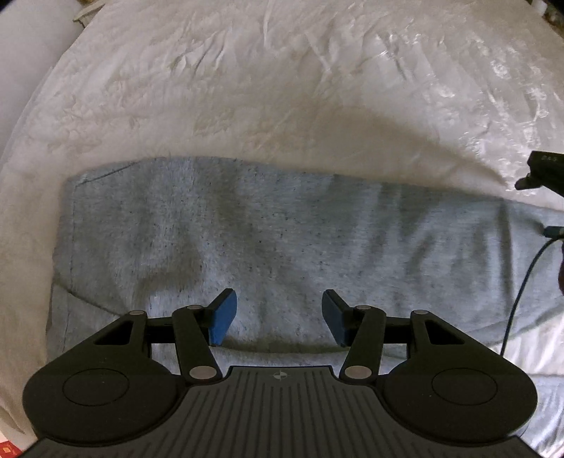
the surface at x=117, y=76 distance from lens	321 mm
the white bedspread at x=282, y=88 distance from lens	275 mm
the grey pants at x=282, y=246 distance from lens	234 mm
the surface at x=353, y=67 distance from lens	276 mm
the surface at x=380, y=420 distance from lens	43 mm
the surface at x=356, y=277 distance from lens	224 mm
the surface at x=340, y=156 to the grey pants at x=282, y=246 straight line	108 mm
